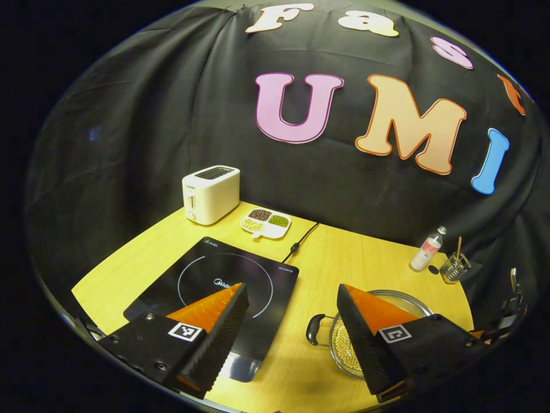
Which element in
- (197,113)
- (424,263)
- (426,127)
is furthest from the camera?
(197,113)

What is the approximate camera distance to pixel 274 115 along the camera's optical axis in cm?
53.0

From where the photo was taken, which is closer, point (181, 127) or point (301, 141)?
point (301, 141)

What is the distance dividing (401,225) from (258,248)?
1.643 feet

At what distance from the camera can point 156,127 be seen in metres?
0.582

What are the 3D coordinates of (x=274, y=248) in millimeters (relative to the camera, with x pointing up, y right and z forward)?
(-134, -4, 502)

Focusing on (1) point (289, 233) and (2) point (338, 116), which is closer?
(2) point (338, 116)

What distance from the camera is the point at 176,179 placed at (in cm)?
74.4

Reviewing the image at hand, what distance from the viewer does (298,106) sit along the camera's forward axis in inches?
19.22

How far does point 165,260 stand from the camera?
1.283ft

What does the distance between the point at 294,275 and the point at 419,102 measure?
2.091 feet

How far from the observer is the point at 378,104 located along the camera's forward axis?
381 millimetres

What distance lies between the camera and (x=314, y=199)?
2.024 feet

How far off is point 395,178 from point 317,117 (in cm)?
32.3

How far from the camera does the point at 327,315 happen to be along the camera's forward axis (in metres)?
0.312

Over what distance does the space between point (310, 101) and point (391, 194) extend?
421mm

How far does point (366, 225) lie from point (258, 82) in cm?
68.9

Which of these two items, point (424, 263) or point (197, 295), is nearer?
point (197, 295)

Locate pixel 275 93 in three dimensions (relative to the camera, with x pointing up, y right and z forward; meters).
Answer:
(0.418, -0.008, 0.492)

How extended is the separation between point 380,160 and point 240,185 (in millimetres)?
514

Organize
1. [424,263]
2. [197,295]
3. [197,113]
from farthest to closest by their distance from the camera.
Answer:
[197,113], [424,263], [197,295]

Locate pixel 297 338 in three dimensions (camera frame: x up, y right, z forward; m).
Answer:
(-0.283, 0.034, 0.259)

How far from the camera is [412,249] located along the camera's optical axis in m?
0.542
